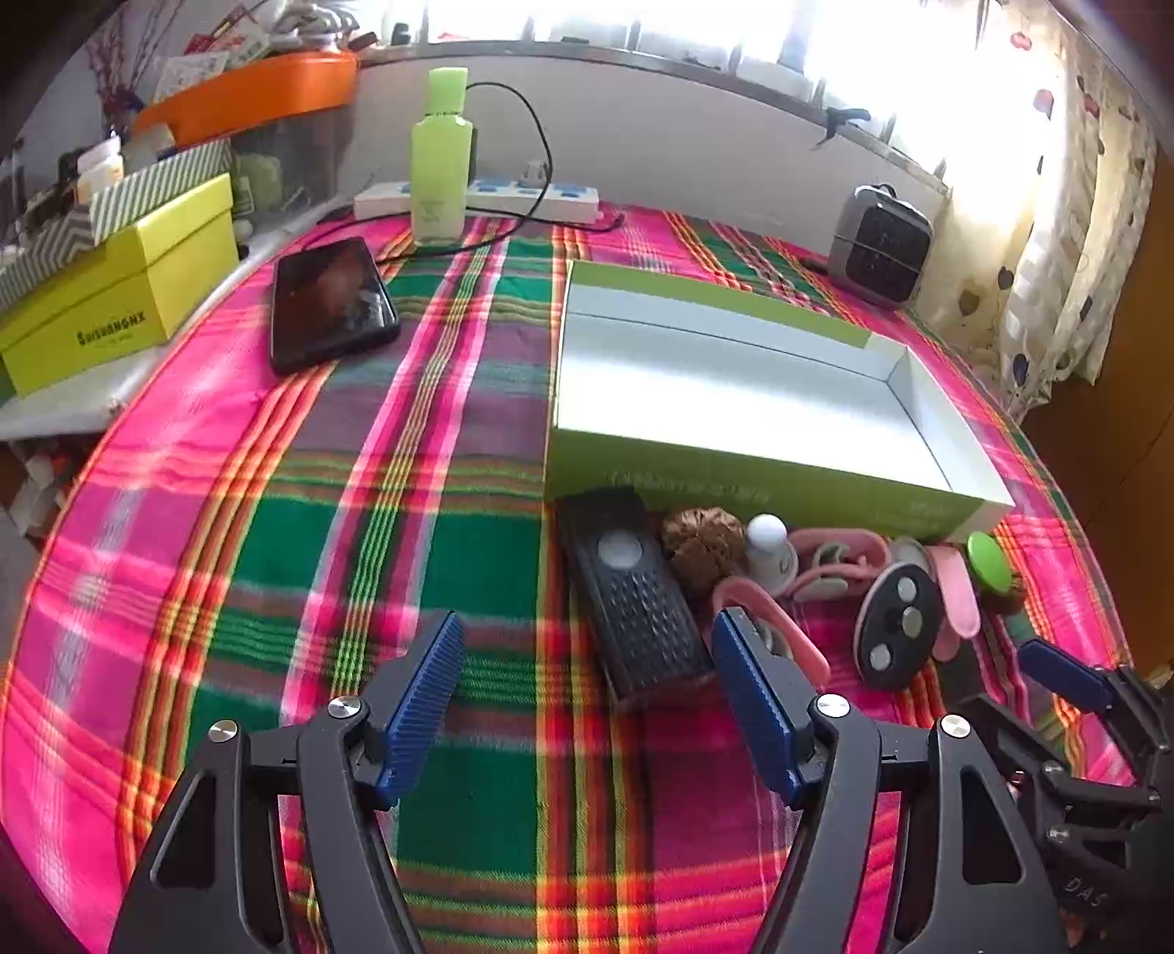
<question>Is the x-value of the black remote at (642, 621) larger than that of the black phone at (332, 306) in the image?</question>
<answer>Yes</answer>
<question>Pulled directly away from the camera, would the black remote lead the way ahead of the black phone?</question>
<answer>No</answer>
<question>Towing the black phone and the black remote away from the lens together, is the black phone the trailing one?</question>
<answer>No</answer>
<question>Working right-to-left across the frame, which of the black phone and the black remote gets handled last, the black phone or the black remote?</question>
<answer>The black phone</answer>
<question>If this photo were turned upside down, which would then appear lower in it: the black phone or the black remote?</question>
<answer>The black phone</answer>
